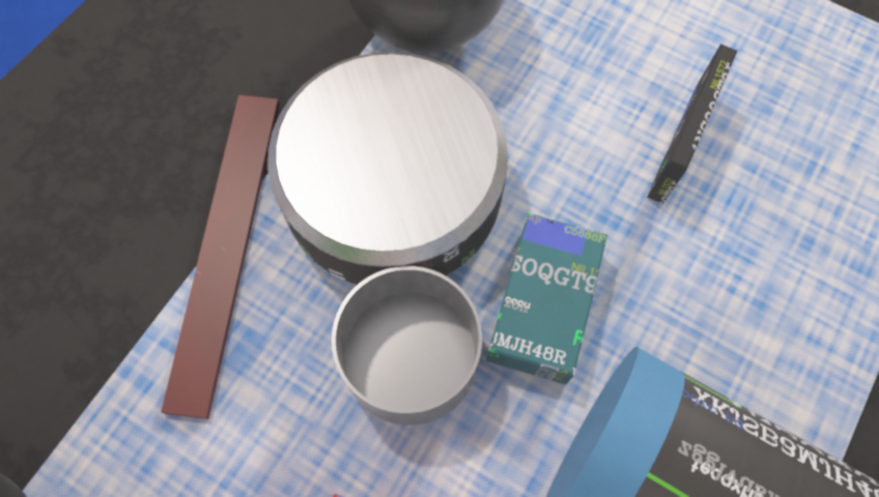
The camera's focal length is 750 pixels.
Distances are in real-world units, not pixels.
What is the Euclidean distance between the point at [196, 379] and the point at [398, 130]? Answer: about 11 cm
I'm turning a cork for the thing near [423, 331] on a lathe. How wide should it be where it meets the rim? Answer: about 5 cm
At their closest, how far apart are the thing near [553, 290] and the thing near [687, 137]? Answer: about 3 cm
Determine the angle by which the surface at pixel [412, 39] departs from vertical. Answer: about 7°
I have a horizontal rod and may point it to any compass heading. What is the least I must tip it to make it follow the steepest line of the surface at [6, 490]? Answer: about 87°
